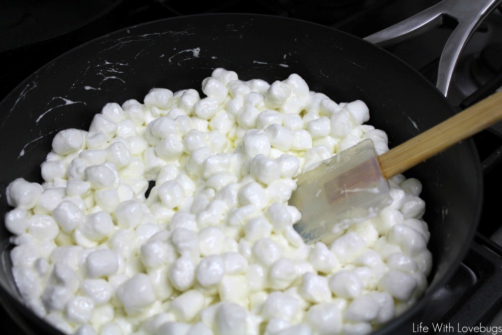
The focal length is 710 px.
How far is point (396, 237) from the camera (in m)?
0.272
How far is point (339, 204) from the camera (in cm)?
27.4
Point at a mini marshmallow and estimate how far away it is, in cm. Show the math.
Position in the image: (136, 294)
Endpoints: (126, 312), (145, 274)
Size in pixels = √((145 - 126)² + (312 - 274)²) = 42 px
True size ≈ 1.5 cm
Depth = focal length × true size / size in pixels = 710 × 1.5 / 42 = 25.4 cm
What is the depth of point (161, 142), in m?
0.313
